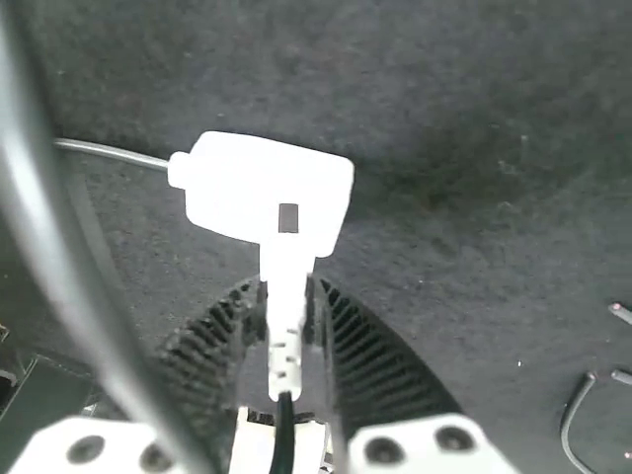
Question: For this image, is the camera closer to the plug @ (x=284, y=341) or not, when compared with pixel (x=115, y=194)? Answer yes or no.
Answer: Yes

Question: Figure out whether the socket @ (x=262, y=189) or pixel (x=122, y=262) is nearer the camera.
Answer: The socket @ (x=262, y=189)

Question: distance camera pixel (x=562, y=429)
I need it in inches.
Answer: 9.2 inches

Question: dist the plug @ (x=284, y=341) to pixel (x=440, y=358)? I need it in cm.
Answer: 10.7 centimeters

